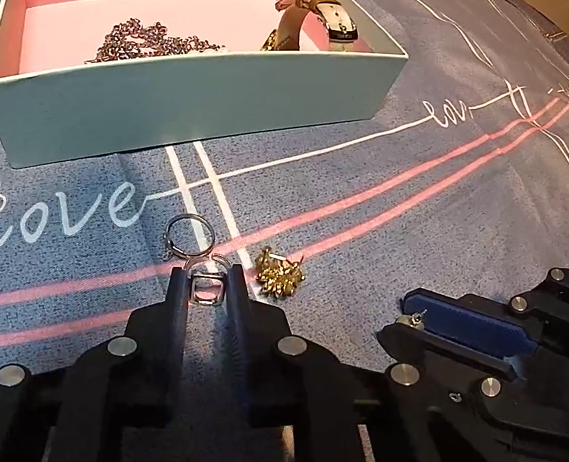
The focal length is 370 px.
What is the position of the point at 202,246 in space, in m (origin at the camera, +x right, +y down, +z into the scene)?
(-0.031, 0.006, 0.138)

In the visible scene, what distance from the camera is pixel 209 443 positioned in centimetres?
10.0

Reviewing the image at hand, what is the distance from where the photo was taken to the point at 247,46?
21.2 cm

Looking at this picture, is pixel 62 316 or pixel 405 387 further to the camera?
pixel 62 316

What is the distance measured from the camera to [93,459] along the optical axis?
0.154 ft

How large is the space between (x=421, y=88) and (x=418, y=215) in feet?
0.380

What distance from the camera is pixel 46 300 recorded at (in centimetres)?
10.4

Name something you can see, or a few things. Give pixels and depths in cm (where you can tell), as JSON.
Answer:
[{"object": "small clear ring", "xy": [206, 289]}, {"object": "box", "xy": [185, 105], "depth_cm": 14.0}]

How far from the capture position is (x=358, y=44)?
20.5cm

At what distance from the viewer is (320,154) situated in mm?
182

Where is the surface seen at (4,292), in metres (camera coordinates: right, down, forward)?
(-0.093, 0.025, 0.097)

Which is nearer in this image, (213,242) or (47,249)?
(47,249)

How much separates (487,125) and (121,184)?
0.260 metres

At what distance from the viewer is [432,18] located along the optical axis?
310 mm

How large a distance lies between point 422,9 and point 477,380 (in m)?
0.361

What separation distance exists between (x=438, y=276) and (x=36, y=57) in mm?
241

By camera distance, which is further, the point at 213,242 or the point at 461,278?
the point at 461,278

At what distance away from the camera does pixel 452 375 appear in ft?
0.361
